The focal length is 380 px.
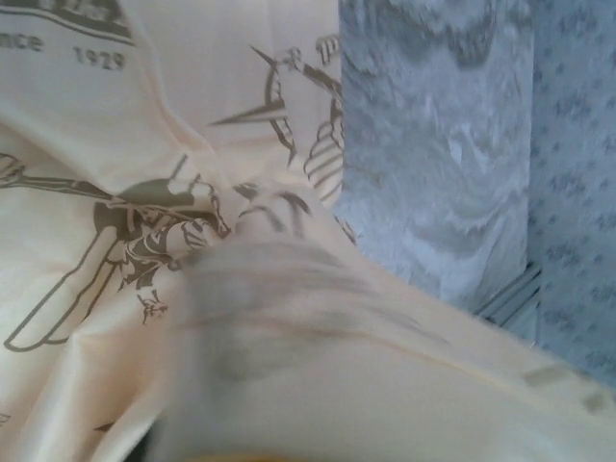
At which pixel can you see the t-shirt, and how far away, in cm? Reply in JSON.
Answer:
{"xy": [143, 125], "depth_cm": 16.0}

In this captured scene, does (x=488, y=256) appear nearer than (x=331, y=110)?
No

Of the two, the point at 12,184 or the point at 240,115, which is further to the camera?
the point at 240,115

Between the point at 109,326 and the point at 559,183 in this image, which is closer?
the point at 109,326

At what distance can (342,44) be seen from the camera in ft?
0.861

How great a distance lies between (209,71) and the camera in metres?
0.184

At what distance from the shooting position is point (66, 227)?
14.7cm

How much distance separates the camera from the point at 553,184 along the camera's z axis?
23.38 inches

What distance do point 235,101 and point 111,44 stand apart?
6.0 cm

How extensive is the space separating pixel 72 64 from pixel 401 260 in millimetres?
277

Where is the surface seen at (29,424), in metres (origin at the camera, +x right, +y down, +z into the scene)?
(-0.108, 0.073, 0.142)

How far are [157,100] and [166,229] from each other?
0.056 metres

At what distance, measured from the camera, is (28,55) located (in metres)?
0.133

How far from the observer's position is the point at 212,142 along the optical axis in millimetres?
179

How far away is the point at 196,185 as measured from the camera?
17.1 centimetres

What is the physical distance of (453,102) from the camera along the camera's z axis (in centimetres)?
37.5

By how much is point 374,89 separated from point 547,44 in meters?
0.443

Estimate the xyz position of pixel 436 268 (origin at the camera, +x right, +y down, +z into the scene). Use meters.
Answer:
(0.127, 0.037, 0.386)
